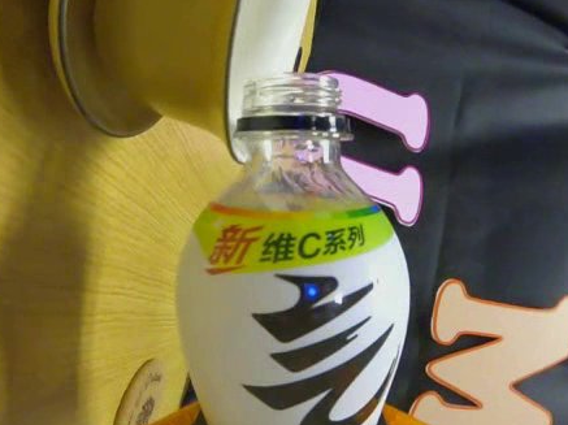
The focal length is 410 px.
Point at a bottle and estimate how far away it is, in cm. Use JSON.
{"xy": [290, 263], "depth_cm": 7.6}
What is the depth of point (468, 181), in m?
0.640
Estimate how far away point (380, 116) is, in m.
0.684
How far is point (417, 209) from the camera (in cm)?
61.7
